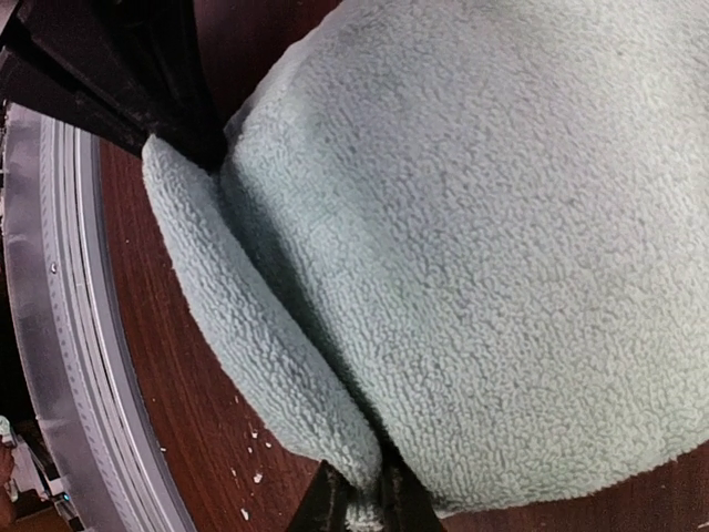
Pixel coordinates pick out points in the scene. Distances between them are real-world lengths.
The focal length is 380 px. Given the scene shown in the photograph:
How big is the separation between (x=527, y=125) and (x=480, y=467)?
78 mm

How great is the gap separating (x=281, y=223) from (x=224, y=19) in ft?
0.319

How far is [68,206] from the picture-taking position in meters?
0.225

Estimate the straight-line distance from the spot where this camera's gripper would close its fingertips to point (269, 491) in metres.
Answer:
0.067

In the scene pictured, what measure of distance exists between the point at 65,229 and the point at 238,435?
22.4 centimetres

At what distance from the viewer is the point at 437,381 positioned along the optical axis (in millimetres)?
82

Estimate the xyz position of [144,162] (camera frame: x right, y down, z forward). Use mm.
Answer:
(-61, -29, 93)

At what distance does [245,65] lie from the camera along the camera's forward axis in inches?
4.63

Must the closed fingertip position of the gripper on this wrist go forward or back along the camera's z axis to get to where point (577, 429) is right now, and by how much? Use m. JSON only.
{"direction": "back", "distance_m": 0.023}

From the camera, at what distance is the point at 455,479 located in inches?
3.10

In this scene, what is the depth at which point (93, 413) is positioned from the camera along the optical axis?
0.756 ft

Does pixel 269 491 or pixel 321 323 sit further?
pixel 269 491

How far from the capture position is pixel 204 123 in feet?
0.333

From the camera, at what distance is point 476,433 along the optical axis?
7.9 centimetres

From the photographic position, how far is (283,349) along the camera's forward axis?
0.082 metres

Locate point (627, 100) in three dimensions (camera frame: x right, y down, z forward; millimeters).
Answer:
(54, -33, 57)

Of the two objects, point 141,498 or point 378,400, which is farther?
point 141,498

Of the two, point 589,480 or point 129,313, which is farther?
point 129,313

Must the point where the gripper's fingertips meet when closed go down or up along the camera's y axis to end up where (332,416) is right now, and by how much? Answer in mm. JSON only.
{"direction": "up", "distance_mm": 21}

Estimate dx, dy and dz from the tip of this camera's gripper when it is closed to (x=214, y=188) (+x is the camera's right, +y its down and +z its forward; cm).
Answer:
(-4.5, -7.7, 1.2)

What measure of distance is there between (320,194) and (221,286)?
33 mm

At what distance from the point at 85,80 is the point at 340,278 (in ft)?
0.282

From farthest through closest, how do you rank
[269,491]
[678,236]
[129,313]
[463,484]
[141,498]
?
[141,498] > [129,313] > [269,491] > [463,484] > [678,236]

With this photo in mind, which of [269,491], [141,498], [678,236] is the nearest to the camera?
[678,236]

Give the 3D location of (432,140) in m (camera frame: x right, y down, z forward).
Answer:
(0.016, -0.027, 0.078)

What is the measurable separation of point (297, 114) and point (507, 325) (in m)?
0.073

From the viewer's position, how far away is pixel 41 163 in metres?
0.267
